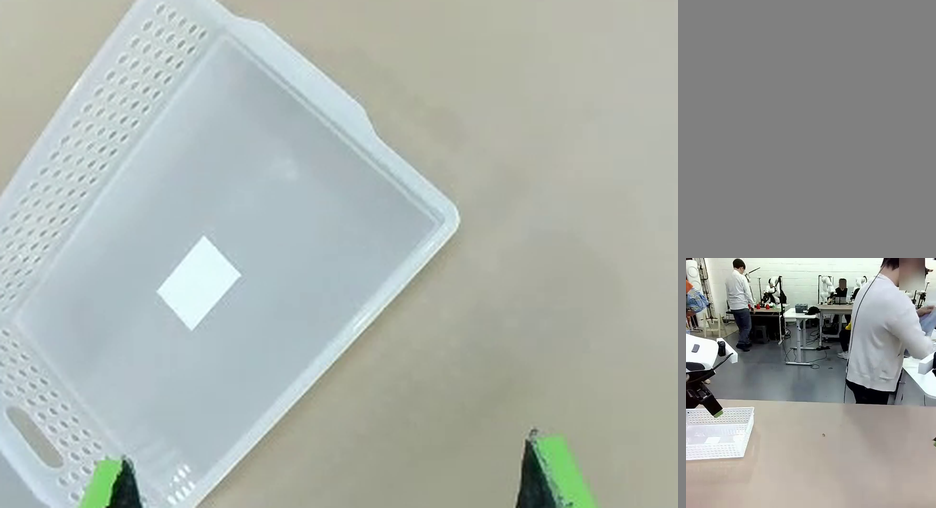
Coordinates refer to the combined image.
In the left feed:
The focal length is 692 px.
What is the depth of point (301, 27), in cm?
40.5
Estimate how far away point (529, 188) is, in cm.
36.6
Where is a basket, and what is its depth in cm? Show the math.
Position in the image: (50, 197)
Edge pixels: (33, 146), (301, 396)
Apparent size = sqrt((301 - 33)^2 + (396 - 146)^2) = 367 px
Actual size ≈ 21.3 cm
Depth = focal length * actual size / apparent size = 692 * 21.3 / 367 = 40.2 cm
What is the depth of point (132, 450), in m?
0.45
